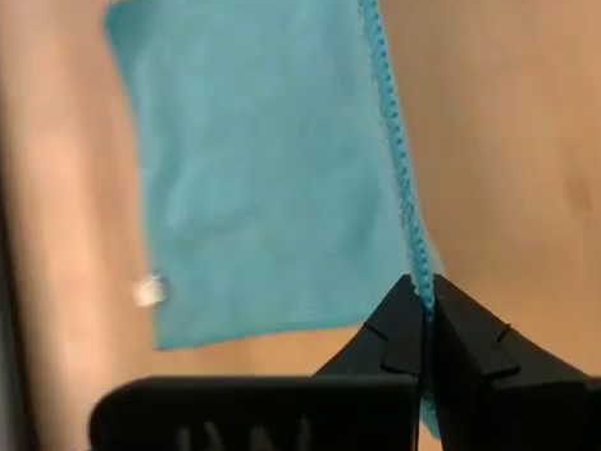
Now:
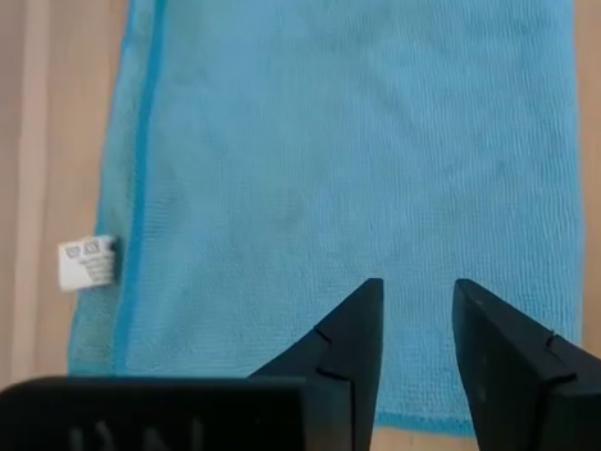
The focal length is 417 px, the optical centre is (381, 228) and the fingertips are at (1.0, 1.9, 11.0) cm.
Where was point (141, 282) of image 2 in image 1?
[182, 296]
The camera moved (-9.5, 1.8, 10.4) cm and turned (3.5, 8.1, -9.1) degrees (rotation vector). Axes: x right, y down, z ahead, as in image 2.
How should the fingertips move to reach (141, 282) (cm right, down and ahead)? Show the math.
Same point in image 1: (182, 296)
Lens distortion: small
With the camera's turn undone = (182, 296) rotated by (-3.5, -8.1, 9.1) degrees = (90, 289)
Parallax in x = 90 - 141 = -51 px
Pixels from centre = 90 - 381 = -291 px
Depth = (focal length * move right - pixels from centre * move ahead) / parallax = (417 * (-9.5) - (-291) * 10.4) / (-51) = (-3961.5 - (-3026.4)) / (-51) = -935.1 / (-51) = 18.3 cm
Right of the camera = (x - centre x) * depth / focal length = (141 - 381) * 18.3 / 417 = -10.5 cm
Down from the camera = (y - centre y) * depth / focal length = (282 - 228) * 18.3 / 417 = 2.4 cm
From the fingertips = (right, down, depth) - fingertips = (-10.5, 2.4, 18.3) - (1.0, 1.9, 11.0) = (-11.5, 0.5, 7.3) cm
Between the fingers? no
